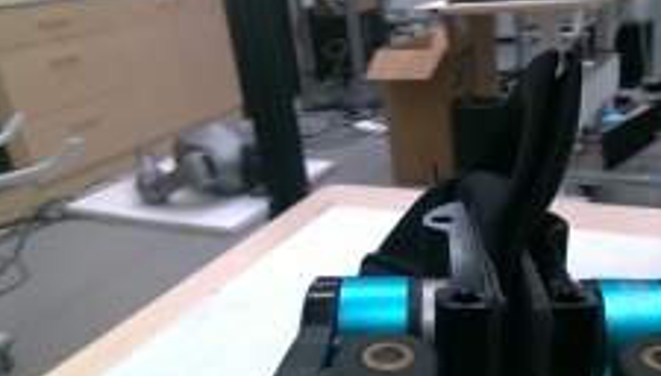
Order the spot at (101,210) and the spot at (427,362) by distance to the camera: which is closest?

Between the spot at (101,210) and the spot at (427,362), the one more in the foreground is the spot at (427,362).

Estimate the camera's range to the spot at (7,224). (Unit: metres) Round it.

The spot at (7,224) has a depth from the camera of 2.7 metres.

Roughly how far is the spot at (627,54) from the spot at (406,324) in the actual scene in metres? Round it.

Straight-line distance, the spot at (627,54) to the spot at (406,324): 3.3 metres.

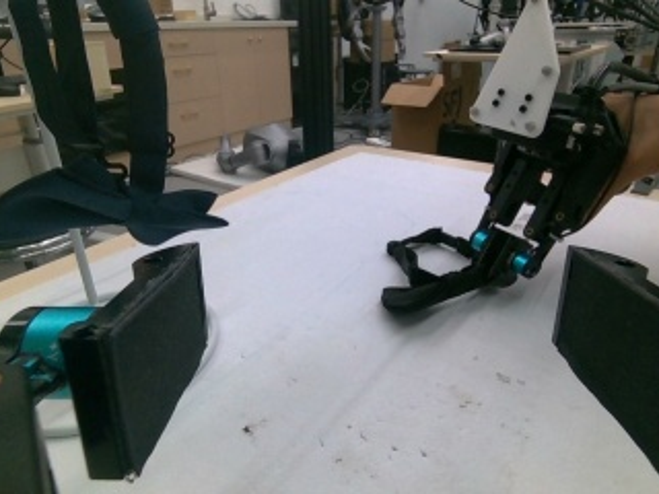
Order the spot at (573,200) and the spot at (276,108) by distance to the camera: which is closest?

Between the spot at (573,200) and the spot at (276,108), the one more in the foreground is the spot at (573,200).

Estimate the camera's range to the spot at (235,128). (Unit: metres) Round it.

The spot at (235,128) has a depth from the camera of 3.2 metres.

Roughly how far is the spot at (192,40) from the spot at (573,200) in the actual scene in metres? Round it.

Straight-line distance, the spot at (192,40) to the spot at (573,200): 3.0 metres.

